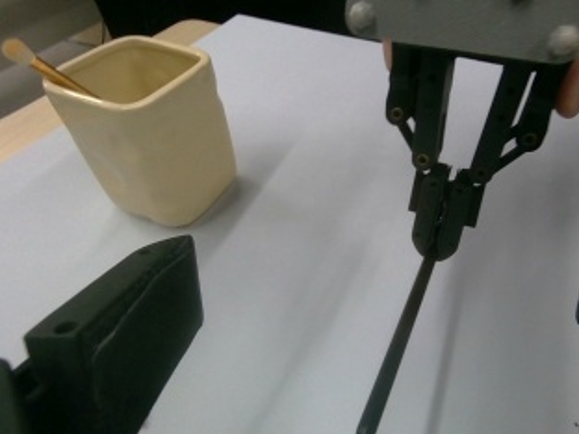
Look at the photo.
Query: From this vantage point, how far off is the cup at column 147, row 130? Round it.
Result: It's 24 centimetres away.
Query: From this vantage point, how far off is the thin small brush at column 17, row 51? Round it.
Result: It's 23 centimetres away.
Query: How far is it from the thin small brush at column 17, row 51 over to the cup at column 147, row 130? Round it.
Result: The distance is about 8 centimetres.
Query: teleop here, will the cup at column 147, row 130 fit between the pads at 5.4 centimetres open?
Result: no
